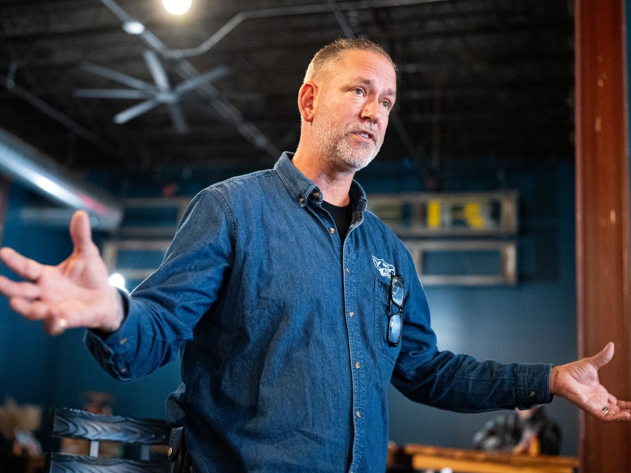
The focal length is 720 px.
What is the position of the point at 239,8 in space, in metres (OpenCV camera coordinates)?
(-0.69, -2.07, 6.52)

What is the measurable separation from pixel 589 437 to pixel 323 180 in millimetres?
1168

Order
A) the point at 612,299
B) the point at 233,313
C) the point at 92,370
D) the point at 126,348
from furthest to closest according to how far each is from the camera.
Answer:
the point at 92,370
the point at 612,299
the point at 233,313
the point at 126,348

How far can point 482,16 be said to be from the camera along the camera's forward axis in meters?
6.61

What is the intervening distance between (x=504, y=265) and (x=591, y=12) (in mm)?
6713

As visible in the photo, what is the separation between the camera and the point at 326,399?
1.46 metres

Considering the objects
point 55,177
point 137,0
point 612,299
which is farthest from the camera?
point 55,177

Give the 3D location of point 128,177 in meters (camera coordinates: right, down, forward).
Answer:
(-2.90, -0.91, 11.15)

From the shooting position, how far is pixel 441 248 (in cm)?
916

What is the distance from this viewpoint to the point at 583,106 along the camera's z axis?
235cm

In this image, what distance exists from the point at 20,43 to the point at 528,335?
682 centimetres

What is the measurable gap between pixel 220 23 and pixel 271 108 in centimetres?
187

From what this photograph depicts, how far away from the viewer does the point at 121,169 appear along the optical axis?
1102cm

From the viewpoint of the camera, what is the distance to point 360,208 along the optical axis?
178 cm

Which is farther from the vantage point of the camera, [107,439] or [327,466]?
[107,439]

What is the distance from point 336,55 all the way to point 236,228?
1.85ft

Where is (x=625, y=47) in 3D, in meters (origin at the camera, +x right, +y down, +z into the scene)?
(1.07, -0.65, 2.49)

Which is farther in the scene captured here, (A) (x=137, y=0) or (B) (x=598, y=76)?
(A) (x=137, y=0)

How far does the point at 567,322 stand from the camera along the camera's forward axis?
8869 millimetres

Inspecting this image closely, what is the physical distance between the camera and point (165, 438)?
179 cm

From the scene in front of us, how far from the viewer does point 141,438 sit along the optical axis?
173 cm

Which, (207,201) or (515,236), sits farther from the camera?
(515,236)

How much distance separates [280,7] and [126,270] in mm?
5041
